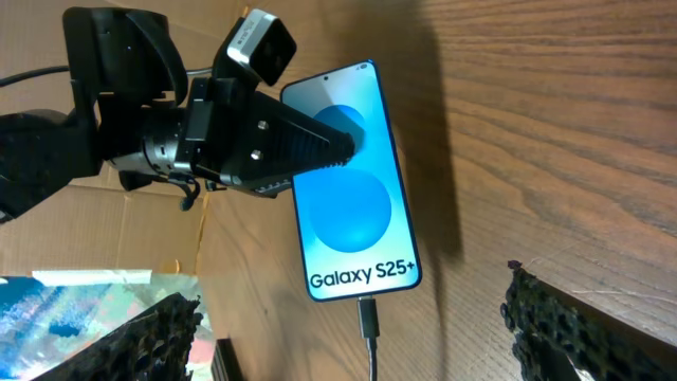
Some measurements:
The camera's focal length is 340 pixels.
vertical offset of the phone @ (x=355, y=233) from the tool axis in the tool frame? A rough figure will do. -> down: 0.05 metres
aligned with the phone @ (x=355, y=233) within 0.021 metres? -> no
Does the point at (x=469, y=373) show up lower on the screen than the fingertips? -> yes
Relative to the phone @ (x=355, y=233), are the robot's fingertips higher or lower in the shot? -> lower
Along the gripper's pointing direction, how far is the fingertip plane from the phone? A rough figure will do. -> about 0.12 metres
